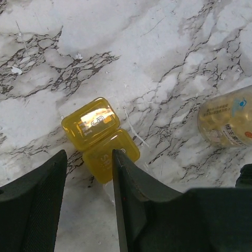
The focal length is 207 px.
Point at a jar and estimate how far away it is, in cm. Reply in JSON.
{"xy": [234, 120], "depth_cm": 15.9}
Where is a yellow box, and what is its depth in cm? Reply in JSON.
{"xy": [90, 123], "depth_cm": 15.1}
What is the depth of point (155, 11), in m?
0.206
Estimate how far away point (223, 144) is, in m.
0.185
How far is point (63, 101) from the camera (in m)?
0.178
